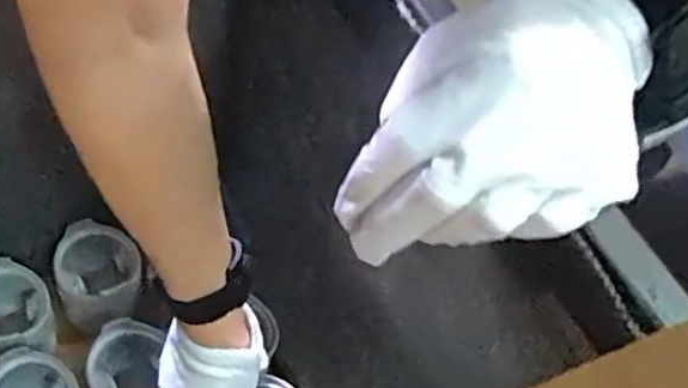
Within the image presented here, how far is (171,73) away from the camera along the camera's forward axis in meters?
0.36

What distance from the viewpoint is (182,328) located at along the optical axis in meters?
0.49

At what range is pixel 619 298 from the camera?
0.31 m

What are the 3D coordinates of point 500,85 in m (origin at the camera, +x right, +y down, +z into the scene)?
(0.055, -0.039, 0.303)

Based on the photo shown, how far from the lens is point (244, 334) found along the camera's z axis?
495mm

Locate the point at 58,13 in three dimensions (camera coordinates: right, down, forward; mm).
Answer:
(-119, -75, 296)

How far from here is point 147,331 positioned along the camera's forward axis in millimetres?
657

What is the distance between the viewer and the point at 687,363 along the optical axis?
0.945 feet

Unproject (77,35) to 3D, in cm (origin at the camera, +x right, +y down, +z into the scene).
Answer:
(-11.6, -6.9, 30.9)

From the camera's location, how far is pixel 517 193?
30.7 centimetres

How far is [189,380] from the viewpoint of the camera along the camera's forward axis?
1.659ft

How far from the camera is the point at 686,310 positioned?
30.5 cm
